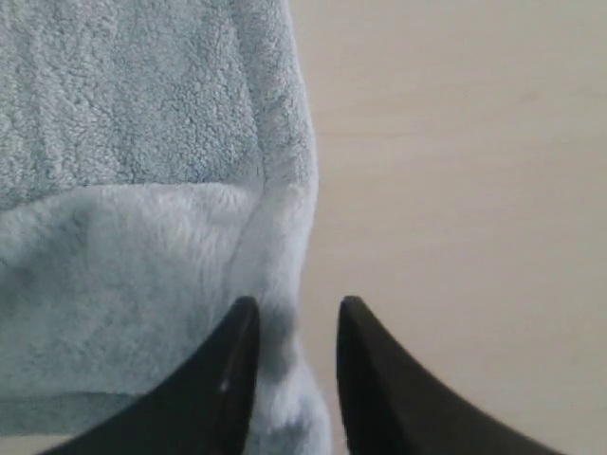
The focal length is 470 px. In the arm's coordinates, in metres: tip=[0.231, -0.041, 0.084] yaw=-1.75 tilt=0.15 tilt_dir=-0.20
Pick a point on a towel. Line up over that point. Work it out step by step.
Towel: at (158, 172)
Where the gripper would land: (296, 241)
Gap right in the image: about -0.052 m
Gap up in the image: about 0.033 m
Image right, in the arm's axes = (cos(yaw), sin(yaw)) = (cos(-1.75), sin(-1.75)) = (-0.178, -0.984)
Image up, in the arm's axes = (-sin(yaw), cos(yaw)) = (0.984, -0.178)
Move = gap right * image right + gap up * image up = -0.052 * (-0.178, -0.984) + 0.033 * (0.984, -0.178) = (0.042, 0.045) m
Goal = tip + move = (0.231, -0.041) + (0.042, 0.045) = (0.273, 0.004) m
Length of the move = sqrt(0.042^2 + 0.045^2) = 0.062 m
Already lined up (within 0.02 m)? 0.062 >= 0.02, so no
